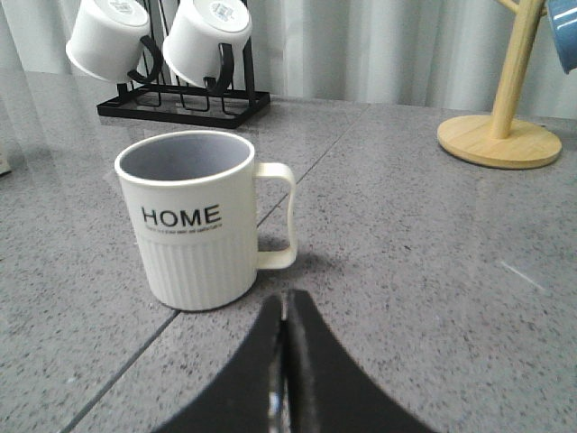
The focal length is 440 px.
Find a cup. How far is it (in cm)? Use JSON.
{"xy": [187, 182], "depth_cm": 23.3}
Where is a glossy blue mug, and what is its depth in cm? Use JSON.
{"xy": [562, 31], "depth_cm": 38.6}
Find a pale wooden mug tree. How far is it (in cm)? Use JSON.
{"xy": [499, 140], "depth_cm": 48.3}
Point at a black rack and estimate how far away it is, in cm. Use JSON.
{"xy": [159, 101], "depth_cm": 64.3}
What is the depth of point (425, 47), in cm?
63.6
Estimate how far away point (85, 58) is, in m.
0.570
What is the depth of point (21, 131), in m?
0.596
